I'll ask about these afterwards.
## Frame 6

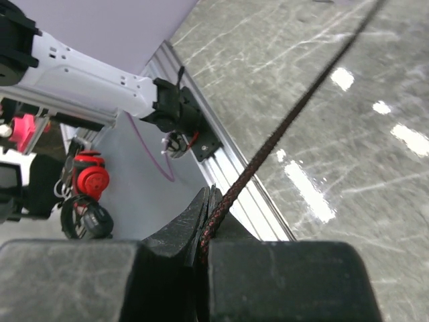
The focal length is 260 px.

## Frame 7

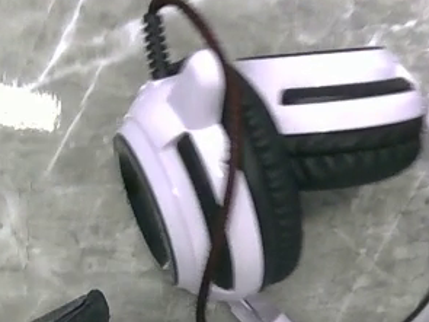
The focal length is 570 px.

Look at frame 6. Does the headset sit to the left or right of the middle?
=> Left
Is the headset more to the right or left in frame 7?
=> Right
